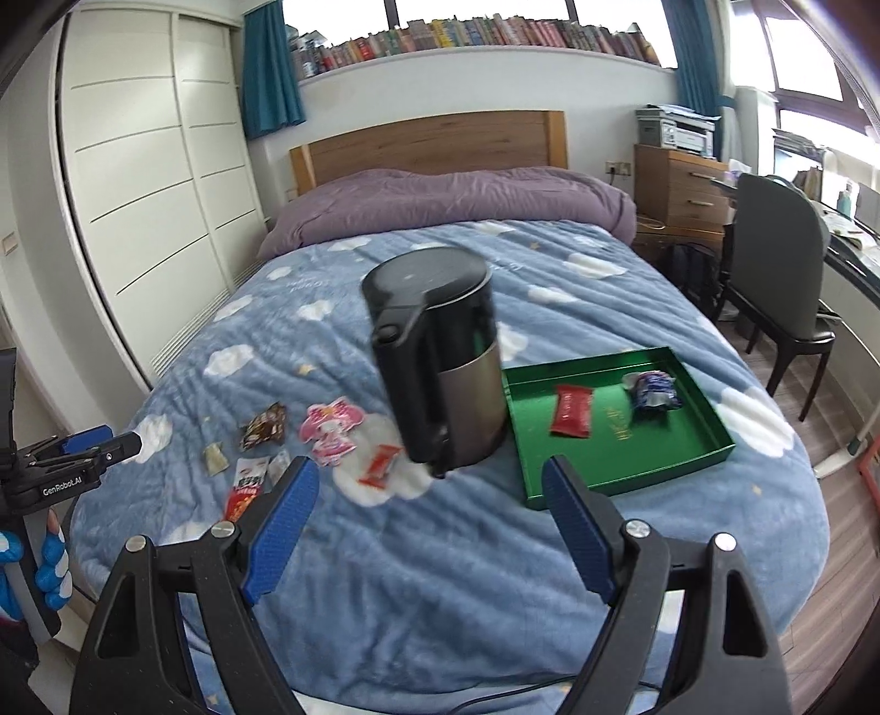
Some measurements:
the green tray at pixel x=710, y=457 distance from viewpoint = 30.4 centimetres
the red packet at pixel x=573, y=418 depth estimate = 42.3 centimetres
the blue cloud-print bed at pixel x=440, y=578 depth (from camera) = 29.2 centimetres
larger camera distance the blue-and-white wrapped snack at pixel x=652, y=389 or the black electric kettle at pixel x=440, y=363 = The blue-and-white wrapped snack
